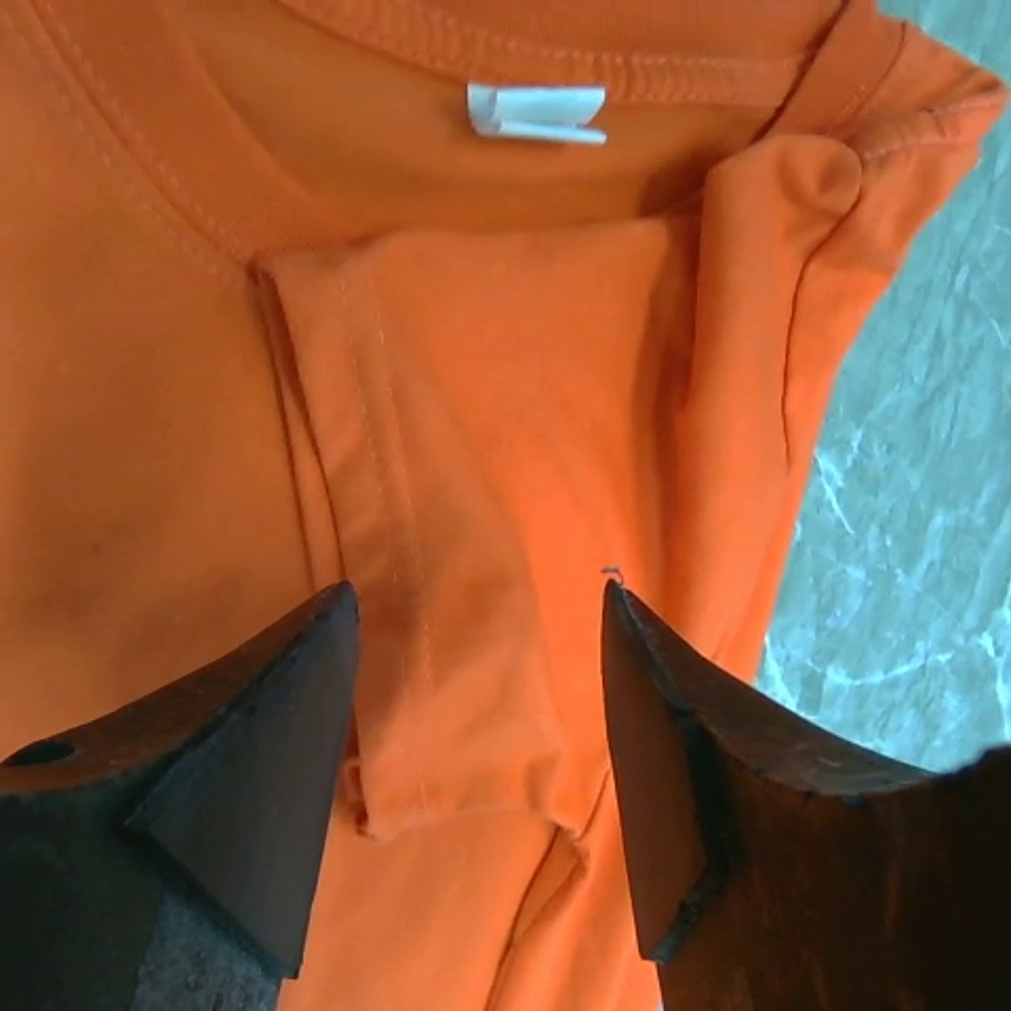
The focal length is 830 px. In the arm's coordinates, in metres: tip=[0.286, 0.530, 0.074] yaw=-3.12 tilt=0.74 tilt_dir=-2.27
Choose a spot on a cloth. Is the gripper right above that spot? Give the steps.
Cloth: at (201, 331)
Going straight down, the gripper lands at: (377, 524)
Error right in the image ~ -0.032 m
Error up in the image ~ 0.045 m
Image right, in the arm's axes = (cos(yaw), sin(yaw)) = (cos(-3.12), sin(-3.12)) = (-1.000, -0.022)
Image up, in the arm's axes = (-sin(yaw), cos(yaw)) = (0.022, -1.000)
Move = error right * image right + error up * image up = -0.032 * (-1.000, -0.022) + 0.045 * (0.022, -1.000) = (0.033, -0.044) m
Target = tip + move = (0.286, 0.530) + (0.033, -0.044) = (0.319, 0.486) m
Length of the move = sqrt(0.033**2 + (-0.044)**2) = 0.055 m
Lined up (within 0.02 m)? 0.055 >= 0.02, so no
